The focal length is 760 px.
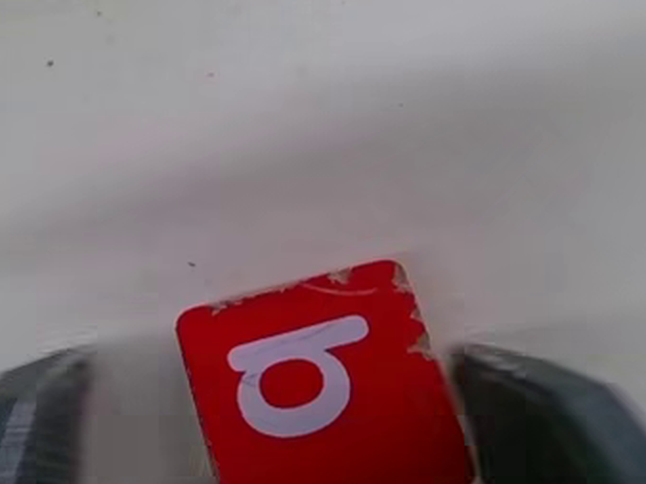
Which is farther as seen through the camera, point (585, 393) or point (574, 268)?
point (574, 268)

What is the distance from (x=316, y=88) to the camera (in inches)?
4.63

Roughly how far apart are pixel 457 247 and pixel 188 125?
43 mm

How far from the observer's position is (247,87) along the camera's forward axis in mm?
116

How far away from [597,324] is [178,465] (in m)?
0.06

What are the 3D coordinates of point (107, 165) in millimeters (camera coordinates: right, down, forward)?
(-32, -11, 109)

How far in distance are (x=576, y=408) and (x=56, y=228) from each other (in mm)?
71

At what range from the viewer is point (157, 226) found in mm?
107

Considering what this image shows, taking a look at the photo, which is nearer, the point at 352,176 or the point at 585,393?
the point at 585,393

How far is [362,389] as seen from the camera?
94 millimetres

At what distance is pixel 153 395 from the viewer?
0.318 ft

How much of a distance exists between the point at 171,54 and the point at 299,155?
0.083 feet

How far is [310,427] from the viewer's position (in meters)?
0.09

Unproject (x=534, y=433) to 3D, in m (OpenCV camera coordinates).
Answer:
(0.022, 0.020, 0.081)

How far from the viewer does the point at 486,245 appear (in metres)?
0.11

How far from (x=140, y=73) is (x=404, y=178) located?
4.3cm

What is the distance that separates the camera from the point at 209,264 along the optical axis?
106 mm

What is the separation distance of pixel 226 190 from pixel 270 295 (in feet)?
0.07

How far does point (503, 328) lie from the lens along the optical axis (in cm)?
10.7

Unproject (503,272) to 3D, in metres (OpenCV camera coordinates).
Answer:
(0.025, 0.005, 0.110)

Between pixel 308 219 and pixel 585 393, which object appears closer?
pixel 585 393
